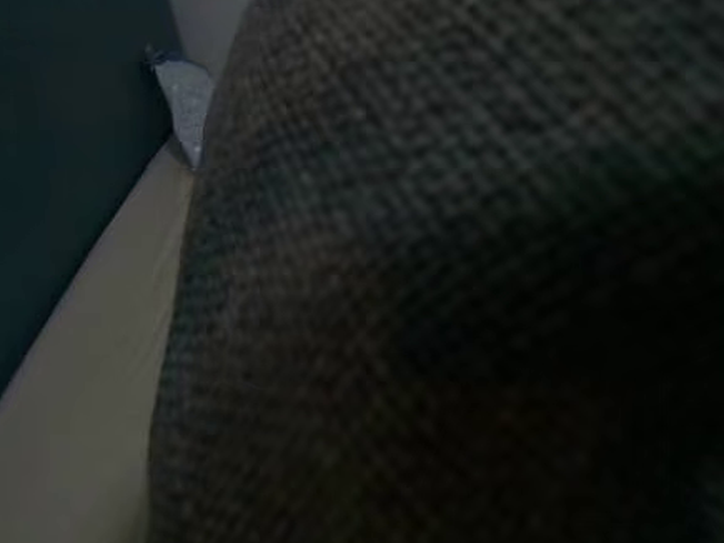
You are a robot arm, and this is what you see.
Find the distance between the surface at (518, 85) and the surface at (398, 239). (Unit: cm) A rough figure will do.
2cm or so.
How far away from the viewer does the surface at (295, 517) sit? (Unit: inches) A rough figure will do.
Looks like 3in.
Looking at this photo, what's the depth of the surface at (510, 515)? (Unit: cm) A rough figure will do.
Close to 7cm.
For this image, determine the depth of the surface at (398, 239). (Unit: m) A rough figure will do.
0.06m.
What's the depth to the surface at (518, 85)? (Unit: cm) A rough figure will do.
6cm, roughly.
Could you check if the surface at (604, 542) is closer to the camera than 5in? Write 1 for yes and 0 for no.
1
